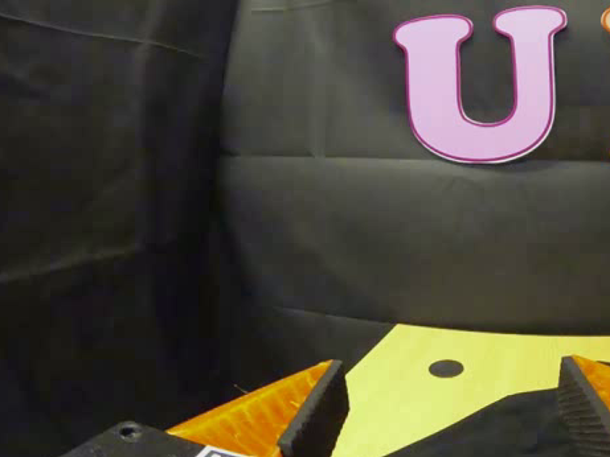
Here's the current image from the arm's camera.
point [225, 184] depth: 90.0 centimeters.
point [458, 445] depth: 38.3 centimeters.
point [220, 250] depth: 92.3 centimeters.
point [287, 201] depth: 82.3 centimeters.
